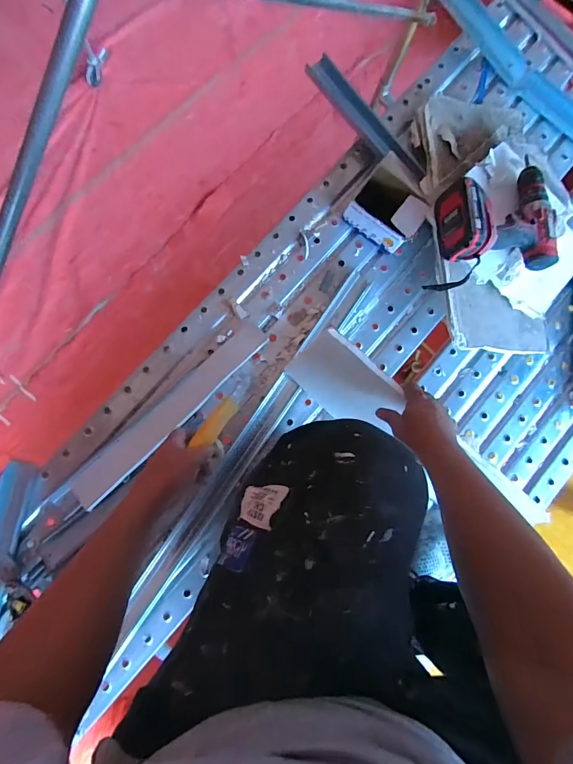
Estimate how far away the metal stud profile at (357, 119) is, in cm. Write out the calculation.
Endpoints: (315, 62), (417, 182)
Physical span ≈ 32.6 cm
Span in pixels = √((417 − 315)² + (182 − 62)²) = 157 px
Focal length ≈ 370 px
Distance = focal length × physical span / span in pixels = 370 × 32.6 / 157 = 76.8 cm
